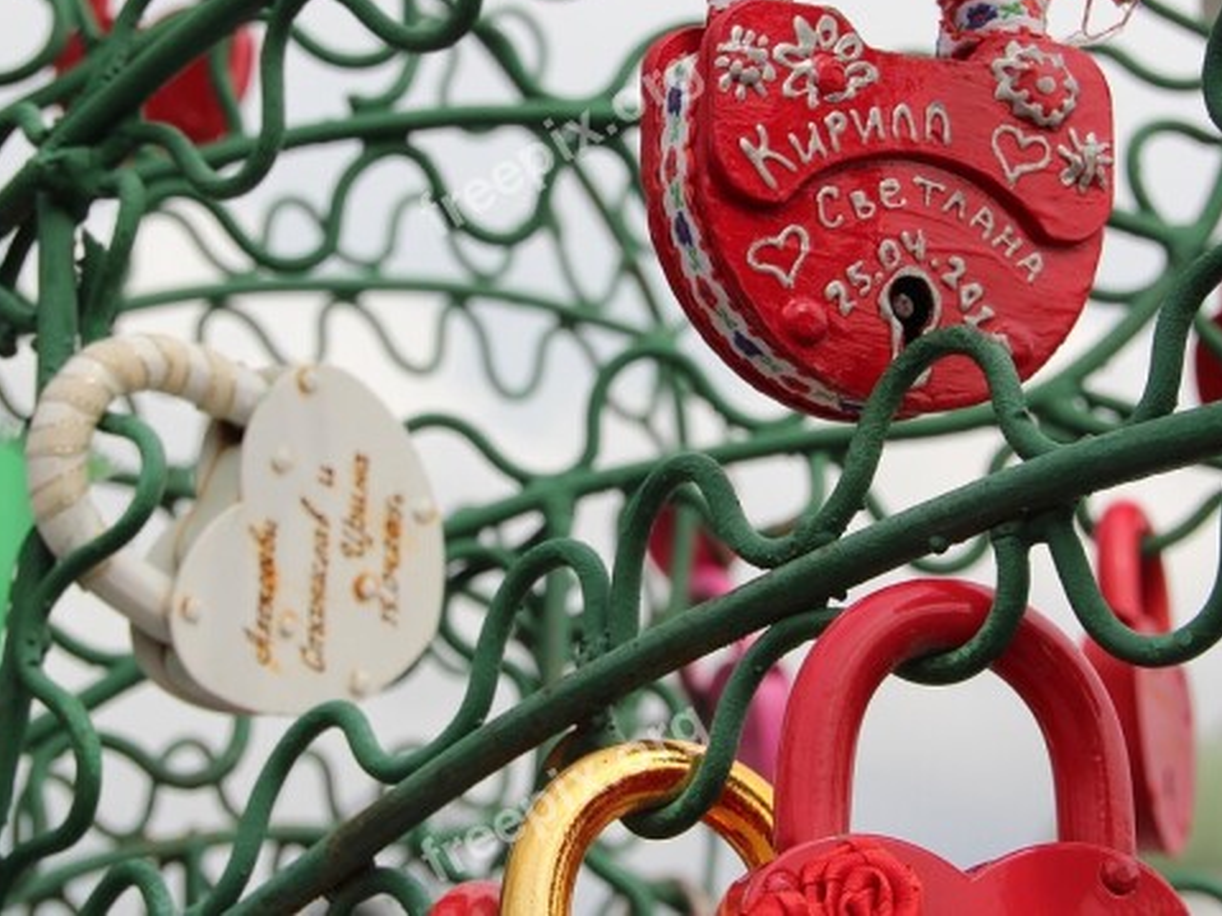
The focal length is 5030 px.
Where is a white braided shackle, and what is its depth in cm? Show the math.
Position in the image: (77, 440)
Endpoints: (80, 583), (156, 335)
Size in the image = sqrt((156 - 80)^2 + (583 - 335)^2) = 259 px
Real size ≈ 5.0 cm
Distance from the camera = focal length * real size / size in the image = 5030 * 5.0 / 259 = 97.1 cm
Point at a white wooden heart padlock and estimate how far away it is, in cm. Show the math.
Position in the image: (256, 529)
Endpoints: (52, 381), (419, 651)
Size in the image = sqrt((419 - 52)^2 + (651 - 381)^2) = 456 px
Real size ≈ 9.2 cm
Distance from the camera = focal length * real size / size in the image = 5030 * 9.2 / 456 = 101.5 cm
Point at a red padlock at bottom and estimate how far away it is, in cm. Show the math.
Position in the image: (904, 866)
Endpoints: (781, 753), (1133, 810)
Size in the image = sqrt((1133 - 781)^2 + (810 - 753)^2) = 357 px
Real size ≈ 5.4 cm
Distance from the camera = focal length * real size / size in the image = 5030 * 5.4 / 357 = 76.1 cm
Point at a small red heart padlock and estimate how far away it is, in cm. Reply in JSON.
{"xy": [876, 144], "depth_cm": 81.2}
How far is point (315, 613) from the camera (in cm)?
101.8
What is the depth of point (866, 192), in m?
0.81
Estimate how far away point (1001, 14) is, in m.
0.84
